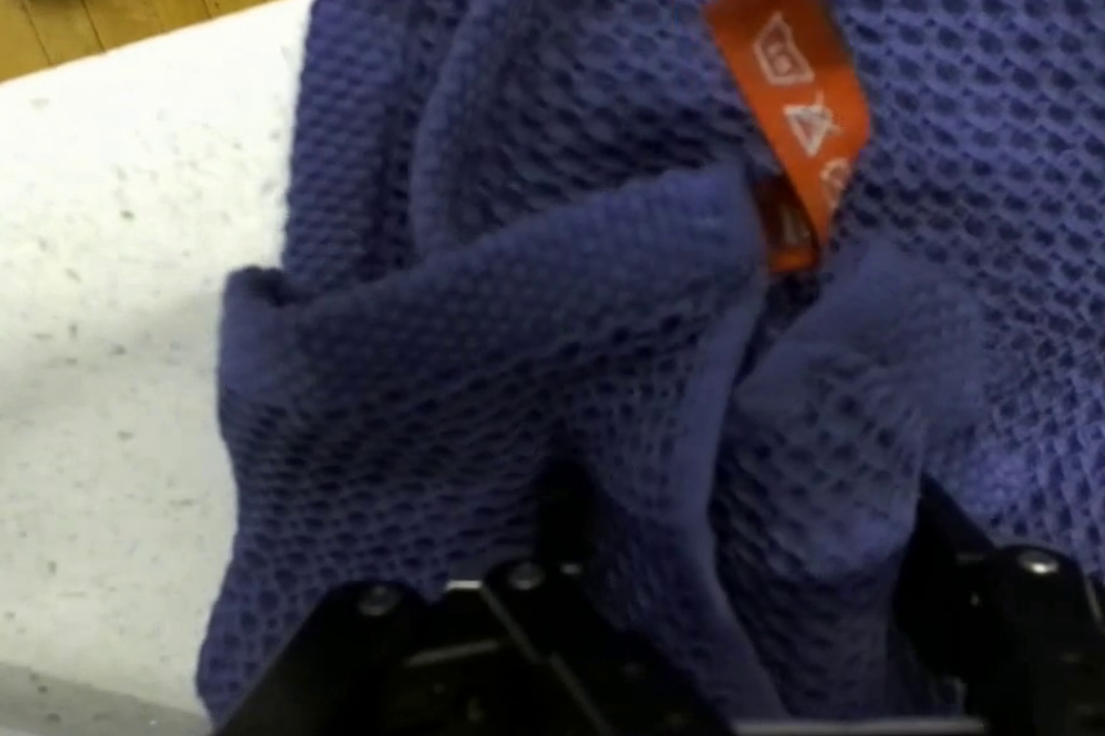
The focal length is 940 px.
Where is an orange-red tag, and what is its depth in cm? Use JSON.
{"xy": [776, 36], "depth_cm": 14.2}
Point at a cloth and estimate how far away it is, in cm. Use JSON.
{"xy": [1068, 338], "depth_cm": 15.9}
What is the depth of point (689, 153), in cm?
14.9
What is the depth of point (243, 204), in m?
0.155
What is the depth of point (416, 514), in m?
0.149
